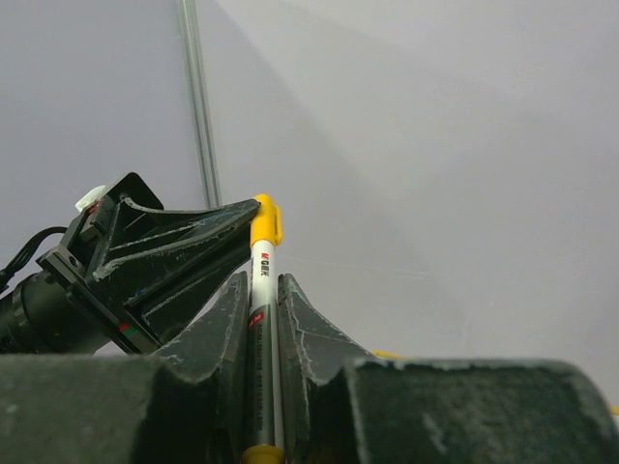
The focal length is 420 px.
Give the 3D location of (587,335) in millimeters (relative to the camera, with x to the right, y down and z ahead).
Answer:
(397, 150, 637)

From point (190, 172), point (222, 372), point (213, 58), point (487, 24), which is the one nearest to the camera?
point (222, 372)

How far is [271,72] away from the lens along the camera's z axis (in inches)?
32.18

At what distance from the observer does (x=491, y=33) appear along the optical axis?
60.3 cm

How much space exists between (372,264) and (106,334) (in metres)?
0.643

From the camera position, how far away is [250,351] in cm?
10.8

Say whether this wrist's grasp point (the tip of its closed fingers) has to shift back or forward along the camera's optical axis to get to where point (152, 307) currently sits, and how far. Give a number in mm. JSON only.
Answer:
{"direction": "forward", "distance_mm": 48}

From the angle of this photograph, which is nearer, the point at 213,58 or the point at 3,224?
the point at 3,224

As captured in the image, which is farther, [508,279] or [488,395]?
[508,279]

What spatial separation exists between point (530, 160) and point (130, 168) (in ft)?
2.336

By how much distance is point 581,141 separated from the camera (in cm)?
58.4

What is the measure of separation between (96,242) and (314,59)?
63.8 centimetres

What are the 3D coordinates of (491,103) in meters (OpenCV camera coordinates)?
(0.260, -0.184, 0.627)

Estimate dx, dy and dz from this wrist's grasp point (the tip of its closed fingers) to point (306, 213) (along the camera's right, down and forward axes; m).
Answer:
(0.007, -0.055, 0.706)

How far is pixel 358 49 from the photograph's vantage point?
71.2 cm

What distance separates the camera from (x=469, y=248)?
697mm

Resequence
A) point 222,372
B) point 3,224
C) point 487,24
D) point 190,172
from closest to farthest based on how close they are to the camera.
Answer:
point 222,372
point 487,24
point 3,224
point 190,172

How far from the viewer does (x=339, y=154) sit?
77.9 cm

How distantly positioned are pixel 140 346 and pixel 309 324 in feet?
0.456

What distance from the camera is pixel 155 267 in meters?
0.188

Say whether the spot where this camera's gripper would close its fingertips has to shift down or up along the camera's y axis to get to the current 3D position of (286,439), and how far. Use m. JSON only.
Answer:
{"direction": "down", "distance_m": 0.026}

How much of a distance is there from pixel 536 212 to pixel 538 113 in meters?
0.138

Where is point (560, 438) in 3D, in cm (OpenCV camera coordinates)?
(1.8, 1.5, 3.3)

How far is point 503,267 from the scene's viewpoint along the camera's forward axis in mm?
677

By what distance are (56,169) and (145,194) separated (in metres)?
0.529

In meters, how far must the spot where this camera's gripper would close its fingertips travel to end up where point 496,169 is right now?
0.588
